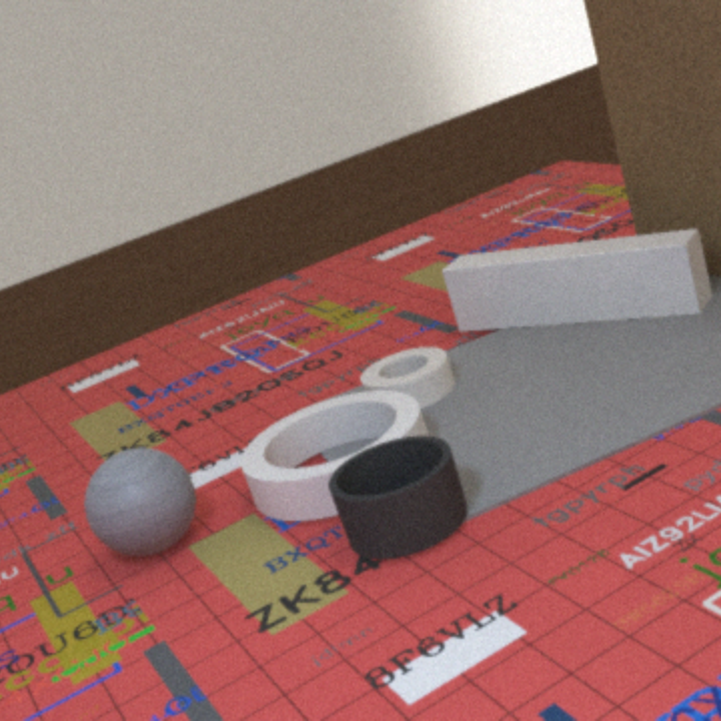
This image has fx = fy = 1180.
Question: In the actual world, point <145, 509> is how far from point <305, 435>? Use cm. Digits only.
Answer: 11.3

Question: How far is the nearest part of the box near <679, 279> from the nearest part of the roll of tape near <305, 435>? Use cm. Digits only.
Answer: 13.6

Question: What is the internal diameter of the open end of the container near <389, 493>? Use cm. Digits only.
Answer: 5.3

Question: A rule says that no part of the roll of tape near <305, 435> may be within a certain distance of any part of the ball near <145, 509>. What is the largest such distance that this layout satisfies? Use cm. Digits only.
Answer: 2.7

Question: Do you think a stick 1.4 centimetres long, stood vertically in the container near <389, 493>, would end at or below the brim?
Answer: Yes.

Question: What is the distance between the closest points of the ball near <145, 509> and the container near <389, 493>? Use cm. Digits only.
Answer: 9.1

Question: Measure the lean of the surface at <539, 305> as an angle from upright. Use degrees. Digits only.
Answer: 0

